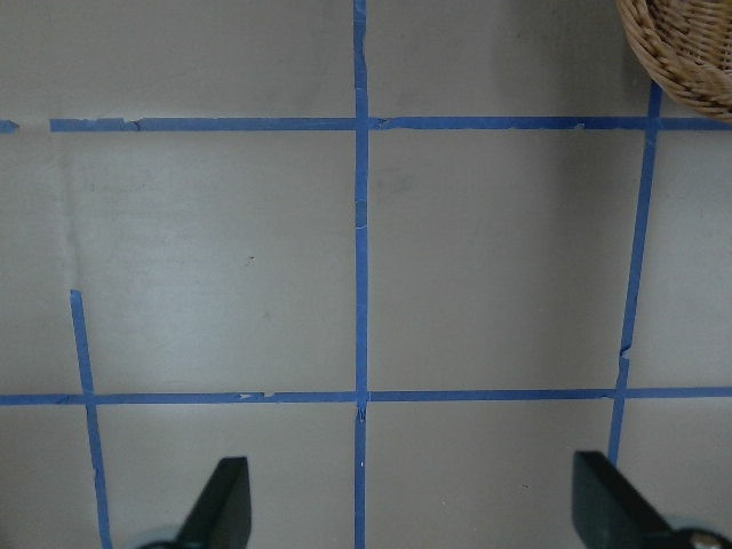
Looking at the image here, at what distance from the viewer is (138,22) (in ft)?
1.340

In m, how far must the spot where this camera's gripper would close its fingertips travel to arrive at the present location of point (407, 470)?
0.365

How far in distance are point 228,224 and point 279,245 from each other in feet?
0.150

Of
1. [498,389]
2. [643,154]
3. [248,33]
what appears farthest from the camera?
[498,389]

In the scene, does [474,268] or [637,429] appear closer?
[474,268]

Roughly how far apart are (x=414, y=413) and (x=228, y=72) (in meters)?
0.332

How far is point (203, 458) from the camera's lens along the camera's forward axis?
19.42 inches

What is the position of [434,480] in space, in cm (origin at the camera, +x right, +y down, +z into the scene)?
(6.2, 19.6, 50.5)

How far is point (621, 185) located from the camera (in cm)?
44.4

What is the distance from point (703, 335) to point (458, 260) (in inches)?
9.29

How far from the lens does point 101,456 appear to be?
490 mm

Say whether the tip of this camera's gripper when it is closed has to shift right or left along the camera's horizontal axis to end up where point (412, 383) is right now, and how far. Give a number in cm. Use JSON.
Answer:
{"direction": "right", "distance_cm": 2.8}

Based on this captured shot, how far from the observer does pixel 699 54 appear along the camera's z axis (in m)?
0.407

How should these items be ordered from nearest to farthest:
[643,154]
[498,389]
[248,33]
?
1. [248,33]
2. [643,154]
3. [498,389]

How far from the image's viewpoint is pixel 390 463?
0.499 m

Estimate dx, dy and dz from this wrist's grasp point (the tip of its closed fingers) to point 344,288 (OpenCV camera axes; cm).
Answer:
(-3.2, -4.5, 29.9)

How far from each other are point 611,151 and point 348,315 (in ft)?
0.848

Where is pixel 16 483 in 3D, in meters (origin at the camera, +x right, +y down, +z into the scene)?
(-0.330, 0.196, 0.495)

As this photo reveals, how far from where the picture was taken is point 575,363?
48.1 centimetres

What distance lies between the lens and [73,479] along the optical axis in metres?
0.495

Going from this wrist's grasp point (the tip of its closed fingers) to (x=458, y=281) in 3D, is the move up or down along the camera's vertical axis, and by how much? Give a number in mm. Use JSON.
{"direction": "up", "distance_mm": 51}

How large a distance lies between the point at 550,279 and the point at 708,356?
0.168 meters

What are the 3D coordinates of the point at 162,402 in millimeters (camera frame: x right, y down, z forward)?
(-185, 115, 479)

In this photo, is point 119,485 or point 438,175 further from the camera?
point 119,485

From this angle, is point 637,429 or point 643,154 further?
point 637,429

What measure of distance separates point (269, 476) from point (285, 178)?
0.906 feet

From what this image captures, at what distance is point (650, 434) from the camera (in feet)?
1.635
